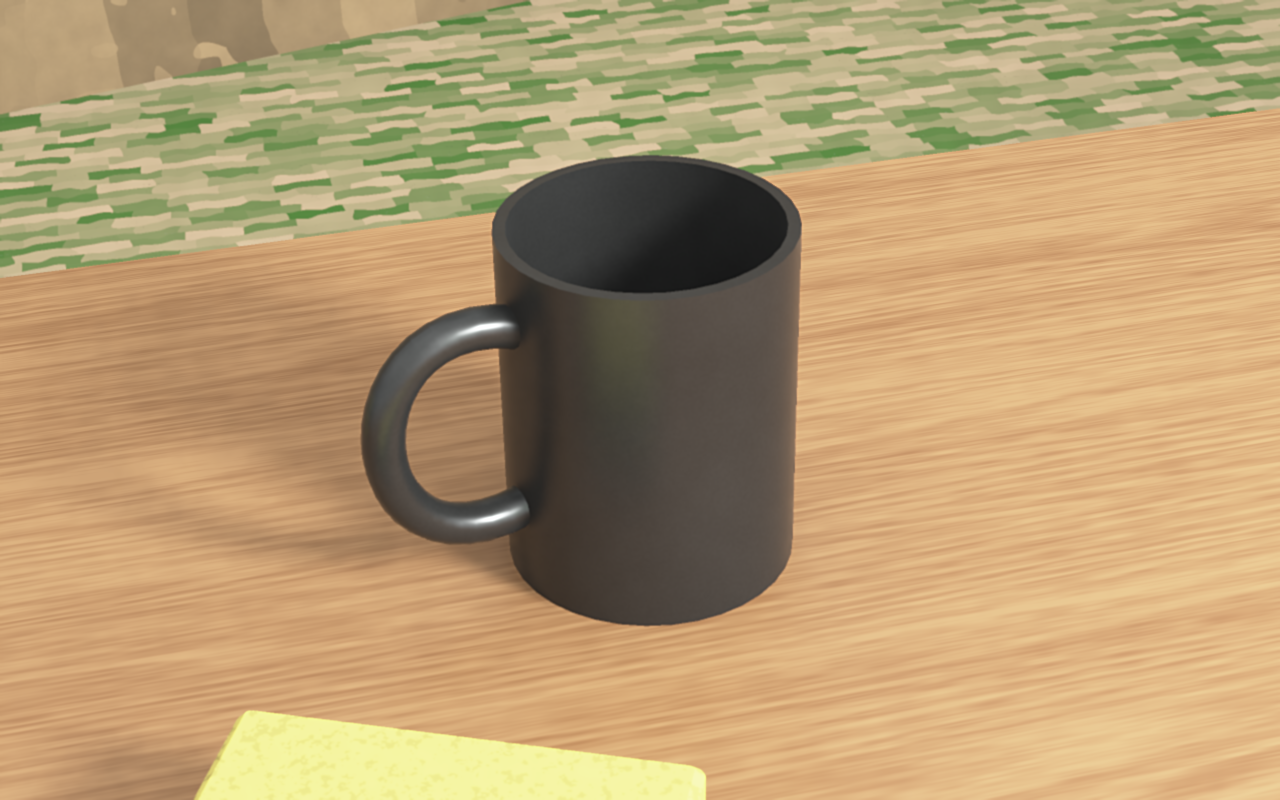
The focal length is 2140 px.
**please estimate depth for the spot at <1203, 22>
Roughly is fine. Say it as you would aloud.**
two hundred eighty-two centimetres

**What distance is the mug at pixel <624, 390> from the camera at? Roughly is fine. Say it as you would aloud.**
forty-six centimetres

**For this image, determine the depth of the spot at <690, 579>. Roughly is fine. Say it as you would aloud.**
forty-nine centimetres

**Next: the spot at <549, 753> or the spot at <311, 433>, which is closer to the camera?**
the spot at <549, 753>

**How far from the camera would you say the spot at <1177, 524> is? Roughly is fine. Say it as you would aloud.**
fifty-three centimetres

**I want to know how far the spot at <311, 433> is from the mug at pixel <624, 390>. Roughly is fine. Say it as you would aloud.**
thirteen centimetres

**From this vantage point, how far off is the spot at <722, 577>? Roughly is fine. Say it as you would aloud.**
forty-nine centimetres

